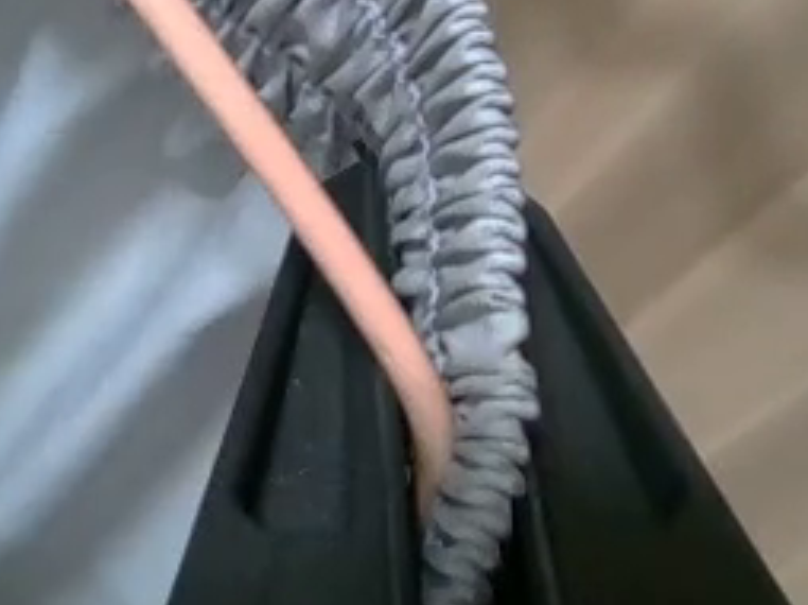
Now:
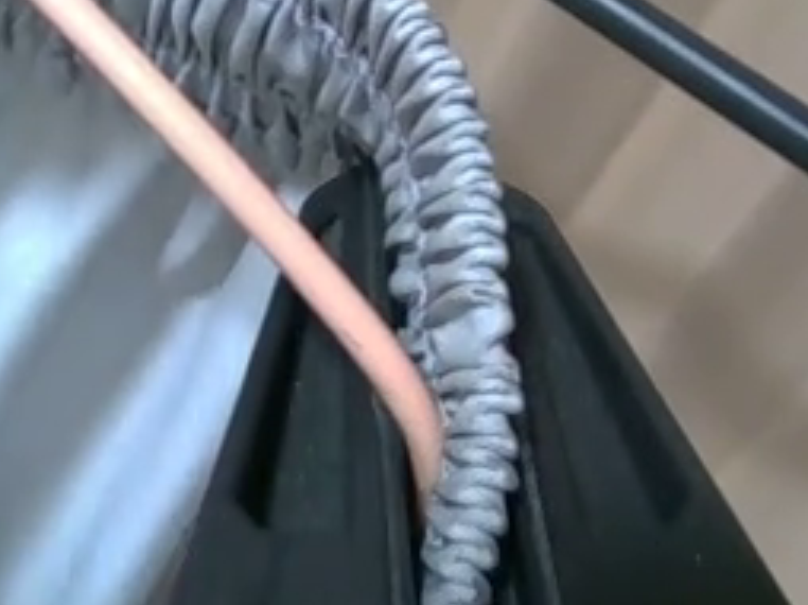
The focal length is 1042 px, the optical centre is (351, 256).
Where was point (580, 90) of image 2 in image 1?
out of view
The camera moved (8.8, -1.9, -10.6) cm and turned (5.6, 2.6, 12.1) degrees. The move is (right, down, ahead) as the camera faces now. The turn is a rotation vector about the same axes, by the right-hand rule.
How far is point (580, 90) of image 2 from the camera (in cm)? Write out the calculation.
Match in image 1: out of view, so can't triangulate
Depth ≈ 68.5 cm
